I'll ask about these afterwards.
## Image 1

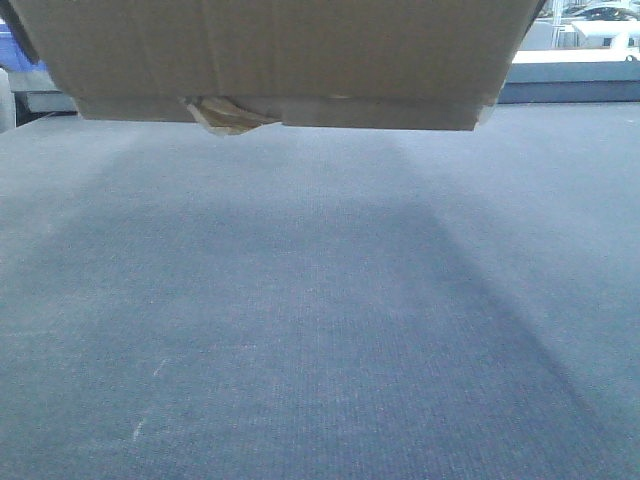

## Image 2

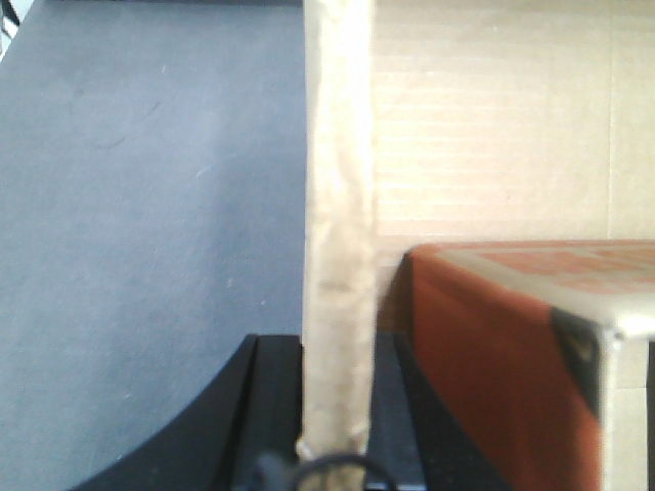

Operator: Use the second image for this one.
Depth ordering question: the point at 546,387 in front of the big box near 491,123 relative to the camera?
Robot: yes
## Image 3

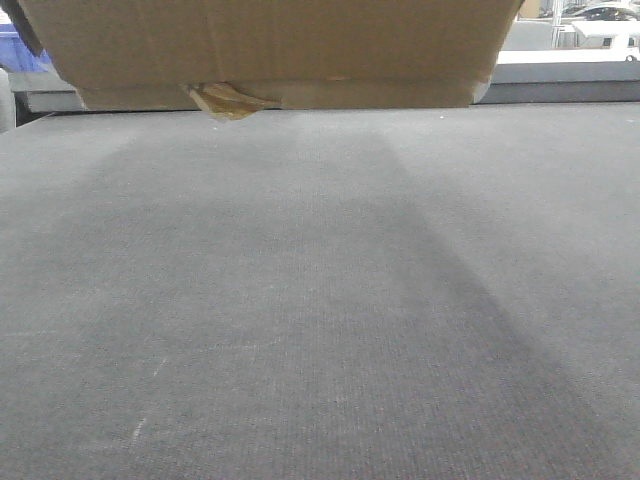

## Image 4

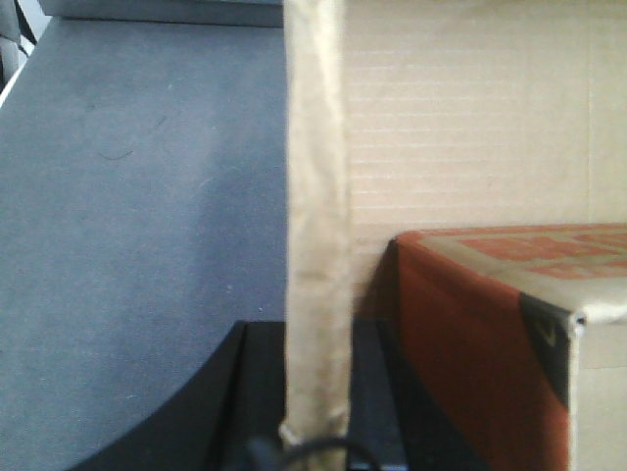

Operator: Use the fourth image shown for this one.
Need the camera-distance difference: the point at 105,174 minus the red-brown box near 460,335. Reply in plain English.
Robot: The distance from the camera to the point at 105,174 exceeds that to the red-brown box near 460,335 by 46.3 cm.
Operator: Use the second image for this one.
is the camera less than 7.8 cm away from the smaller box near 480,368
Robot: no
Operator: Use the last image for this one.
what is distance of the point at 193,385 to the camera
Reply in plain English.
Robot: The depth at the point at 193,385 is 8.5 cm.
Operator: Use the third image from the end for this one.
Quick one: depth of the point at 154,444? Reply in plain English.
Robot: From the lens, the point at 154,444 is about 7.3 cm away.
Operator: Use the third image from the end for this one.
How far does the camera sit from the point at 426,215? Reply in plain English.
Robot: From the lens, the point at 426,215 is about 24.6 cm away.
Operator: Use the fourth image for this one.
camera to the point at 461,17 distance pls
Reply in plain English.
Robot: The point at 461,17 sits 25.2 cm from the camera.
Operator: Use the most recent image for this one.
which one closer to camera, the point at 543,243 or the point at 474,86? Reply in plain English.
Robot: When the point at 543,243 and the point at 474,86 are compared by distance to the camera, the closer is the point at 543,243.
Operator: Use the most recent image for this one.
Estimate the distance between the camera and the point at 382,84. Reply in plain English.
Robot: The point at 382,84 lies at roughly 24.9 cm from the camera.
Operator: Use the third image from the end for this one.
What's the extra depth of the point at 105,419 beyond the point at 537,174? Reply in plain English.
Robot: The depth of the point at 105,419 minus the depth of the point at 537,174 comes out to 20.5 cm.
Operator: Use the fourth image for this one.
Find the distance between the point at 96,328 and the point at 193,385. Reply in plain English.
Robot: distance from the point at 96,328 to the point at 193,385 is roughly 46.6 cm
